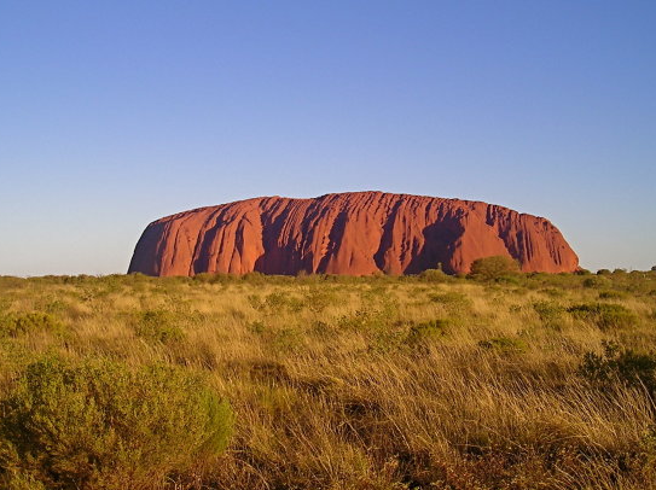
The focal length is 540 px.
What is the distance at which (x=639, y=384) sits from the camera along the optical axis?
15.5ft

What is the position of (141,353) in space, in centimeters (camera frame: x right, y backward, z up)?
(-245, -707, -143)

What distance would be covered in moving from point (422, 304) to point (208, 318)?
661 cm

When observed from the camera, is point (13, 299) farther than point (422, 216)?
No

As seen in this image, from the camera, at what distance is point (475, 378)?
199 inches

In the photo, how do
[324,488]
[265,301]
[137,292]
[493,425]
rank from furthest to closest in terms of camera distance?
[137,292], [265,301], [493,425], [324,488]

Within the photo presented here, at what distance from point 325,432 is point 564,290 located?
2332 cm

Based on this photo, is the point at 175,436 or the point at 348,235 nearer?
the point at 175,436

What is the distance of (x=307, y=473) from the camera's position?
3.32 metres

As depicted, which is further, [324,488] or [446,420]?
[446,420]

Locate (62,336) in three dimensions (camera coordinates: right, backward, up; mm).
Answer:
(-4459, -8983, -1532)

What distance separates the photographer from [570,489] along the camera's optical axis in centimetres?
300

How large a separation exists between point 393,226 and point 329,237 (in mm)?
9290

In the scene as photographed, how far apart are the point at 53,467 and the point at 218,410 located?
1.04 meters

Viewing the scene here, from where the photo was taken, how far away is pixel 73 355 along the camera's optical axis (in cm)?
670

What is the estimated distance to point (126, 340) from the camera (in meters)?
8.30

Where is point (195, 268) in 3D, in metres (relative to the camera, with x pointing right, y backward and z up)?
(-19.41, -78.23, -3.46)

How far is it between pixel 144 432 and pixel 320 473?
107cm

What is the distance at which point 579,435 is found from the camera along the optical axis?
348 cm

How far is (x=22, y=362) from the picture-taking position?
5725 mm

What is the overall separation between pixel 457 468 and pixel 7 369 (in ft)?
17.0

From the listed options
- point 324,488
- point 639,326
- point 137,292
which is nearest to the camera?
point 324,488

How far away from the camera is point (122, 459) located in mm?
3018
